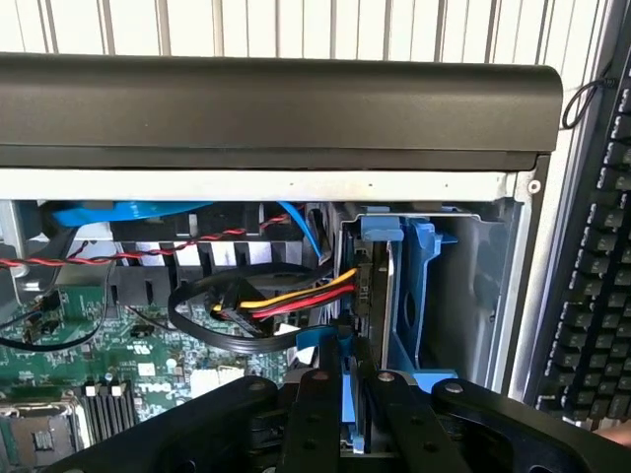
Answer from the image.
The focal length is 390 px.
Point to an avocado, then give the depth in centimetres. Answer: no avocado visible
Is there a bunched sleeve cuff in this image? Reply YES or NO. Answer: NO
The spot at (562, 265): how much farther than the spot at (459, 73)? No need to be exact. Answer: 20 cm
Need depth of the spot at (593, 395) from the camera. No need to be exact. Answer: 34 cm
Find the keyboard. Give the pixel, then the depth in centimetres. Answer: (600, 247), 30 cm
